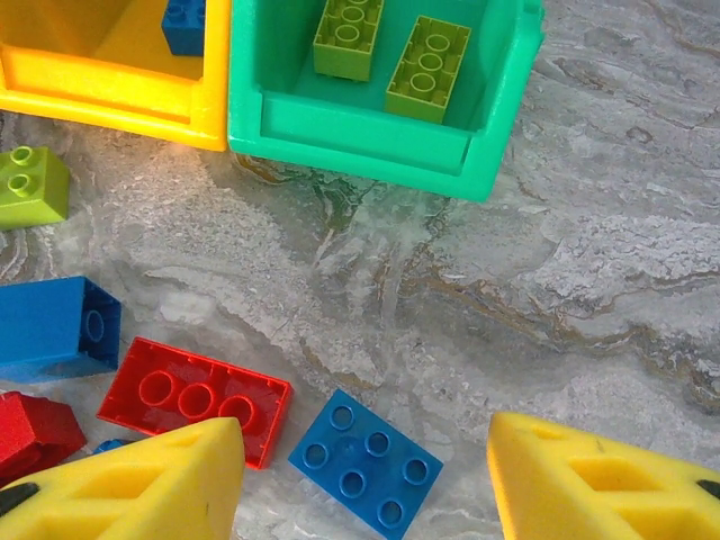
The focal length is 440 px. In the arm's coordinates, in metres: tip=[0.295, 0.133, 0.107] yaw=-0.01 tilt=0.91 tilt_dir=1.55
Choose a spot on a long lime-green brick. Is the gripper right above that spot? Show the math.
Long lime-green brick: at (34, 177)
Where the gripper would land: (363, 458)
Gap right in the image ~ -0.151 m
Gap up in the image ~ 0.121 m
Image right, in the arm's axes = (cos(yaw), sin(yaw)) = (cos(-0.01), sin(-0.01)) = (1.000, -0.010)
Image up, in the arm's axes = (-sin(yaw), cos(yaw)) = (0.010, 1.000)
Move = gap right * image right + gap up * image up = -0.151 * (1.000, -0.010) + 0.121 * (0.010, 1.000) = (-0.150, 0.123) m
Target = tip + move = (0.295, 0.133) + (-0.150, 0.123) = (0.145, 0.256) m
Length of the move = sqrt((-0.150)**2 + 0.123**2) = 0.194 m
Lined up (within 0.02 m)? 0.194 >= 0.02, so no
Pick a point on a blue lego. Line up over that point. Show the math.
Blue lego: at (351, 452)
Where the gripper would land: (363, 458)
Gap right in the image ~ -0.004 m
Gap up in the image ~ 0.002 m
Image right, in the arm's axes = (cos(yaw), sin(yaw)) = (cos(-0.01), sin(-0.01)) = (1.000, -0.010)
Image up, in the arm's axes = (-sin(yaw), cos(yaw)) = (0.010, 1.000)
Move = gap right * image right + gap up * image up = -0.004 * (1.000, -0.010) + 0.002 * (0.010, 1.000) = (-0.004, 0.002) m
Target = tip + move = (0.295, 0.133) + (-0.004, 0.002) = (0.291, 0.135) m
Length of the move = sqrt((-0.004)**2 + 0.002**2) = 0.004 m
Lined up to begin with (within 0.02 m)? 0.004 < 0.02, so yes
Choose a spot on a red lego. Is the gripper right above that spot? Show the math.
Red lego: at (165, 388)
Where the gripper would land: (363, 458)
Gap right in the image ~ -0.076 m
Gap up in the image ~ 0.026 m
Image right, in the arm's axes = (cos(yaw), sin(yaw)) = (cos(-0.01), sin(-0.01)) = (1.000, -0.010)
Image up, in the arm's axes = (-sin(yaw), cos(yaw)) = (0.010, 1.000)
Move = gap right * image right + gap up * image up = -0.076 * (1.000, -0.010) + 0.026 * (0.010, 1.000) = (-0.076, 0.027) m
Target = tip + move = (0.295, 0.133) + (-0.076, 0.027) = (0.219, 0.160) m
Length of the move = sqrt((-0.076)**2 + 0.027**2) = 0.081 m
Lined up (within 0.02 m)? 0.081 >= 0.02, so no
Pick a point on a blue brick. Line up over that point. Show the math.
Blue brick: at (183, 19)
Where the gripper would land: (363, 458)
Gap right in the image ~ -0.096 m
Gap up in the image ~ 0.226 m
Image right, in the arm's axes = (cos(yaw), sin(yaw)) = (cos(-0.01), sin(-0.01)) = (1.000, -0.010)
Image up, in the arm's axes = (-sin(yaw), cos(yaw)) = (0.010, 1.000)
Move = gap right * image right + gap up * image up = -0.096 * (1.000, -0.010) + 0.226 * (0.010, 1.000) = (-0.094, 0.227) m
Target = tip + move = (0.295, 0.133) + (-0.094, 0.227) = (0.201, 0.360) m
Length of the move = sqrt((-0.094)**2 + 0.227**2) = 0.246 m
Lined up to begin with (within 0.02 m)? 0.246 >= 0.02, so no
